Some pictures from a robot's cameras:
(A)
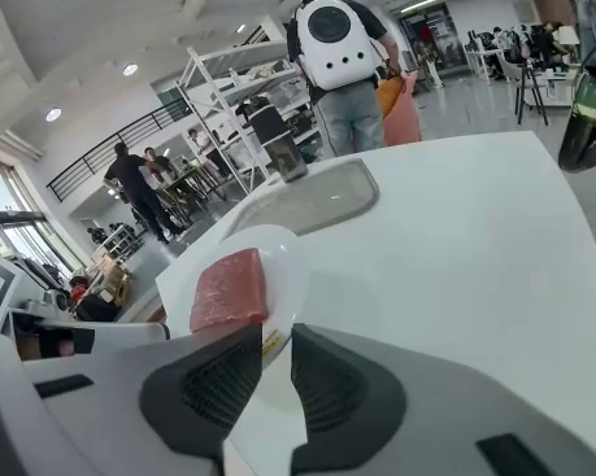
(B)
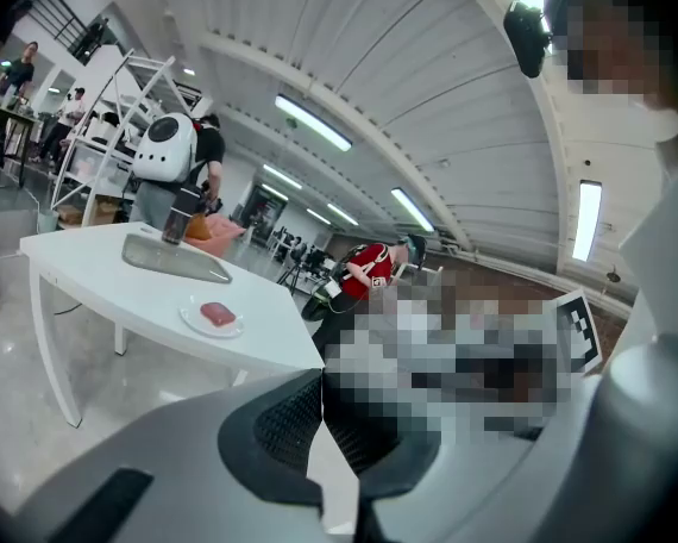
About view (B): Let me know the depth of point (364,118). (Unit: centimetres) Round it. 199 cm.
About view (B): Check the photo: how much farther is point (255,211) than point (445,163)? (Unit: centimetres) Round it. 233 cm.
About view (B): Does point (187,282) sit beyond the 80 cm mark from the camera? No.
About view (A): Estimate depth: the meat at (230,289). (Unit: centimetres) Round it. 14 cm.
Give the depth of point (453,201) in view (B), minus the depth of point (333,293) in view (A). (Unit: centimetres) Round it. 256 cm.
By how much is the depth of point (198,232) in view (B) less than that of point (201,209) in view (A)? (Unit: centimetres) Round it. 203 cm.
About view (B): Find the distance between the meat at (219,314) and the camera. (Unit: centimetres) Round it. 34 cm.
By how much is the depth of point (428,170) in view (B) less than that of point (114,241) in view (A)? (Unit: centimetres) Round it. 117 cm.
